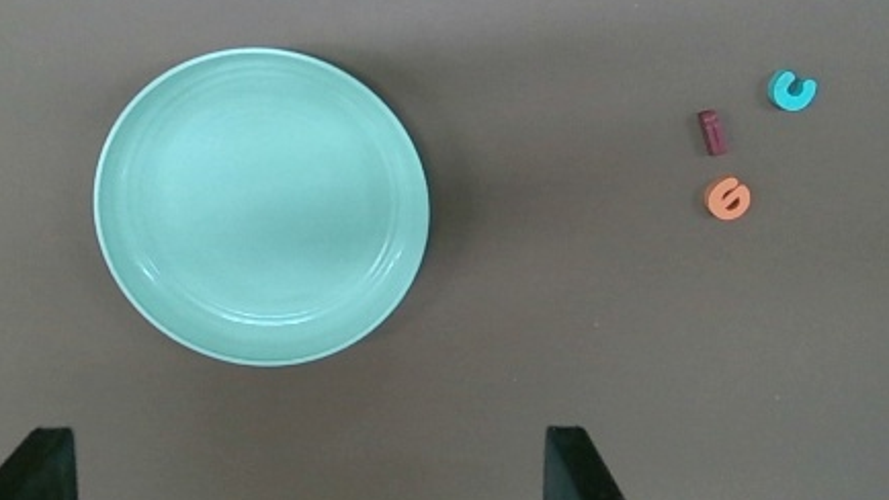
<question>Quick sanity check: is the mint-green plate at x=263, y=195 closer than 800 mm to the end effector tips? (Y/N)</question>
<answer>Y</answer>
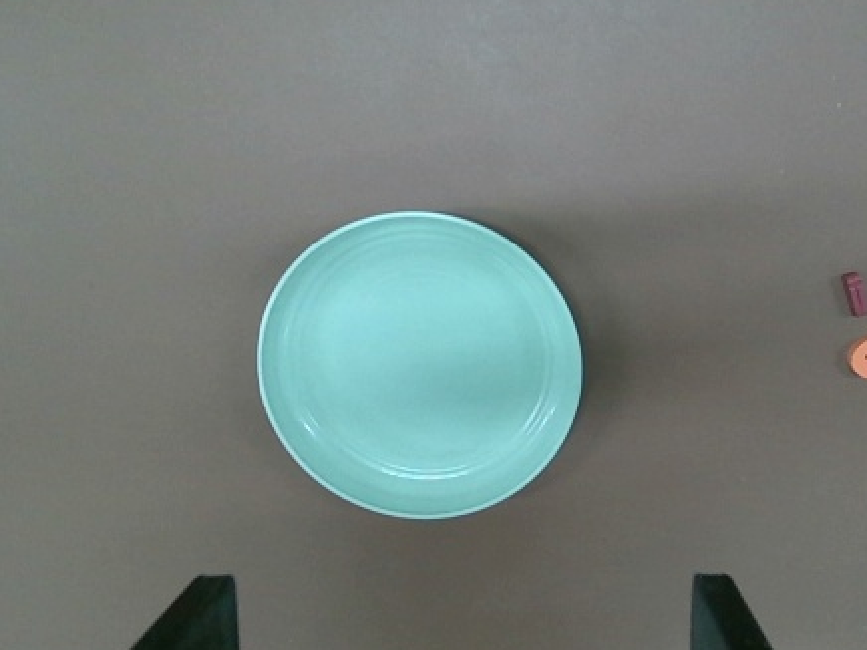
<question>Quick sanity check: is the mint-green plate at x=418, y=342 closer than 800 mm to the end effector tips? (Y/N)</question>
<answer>Y</answer>
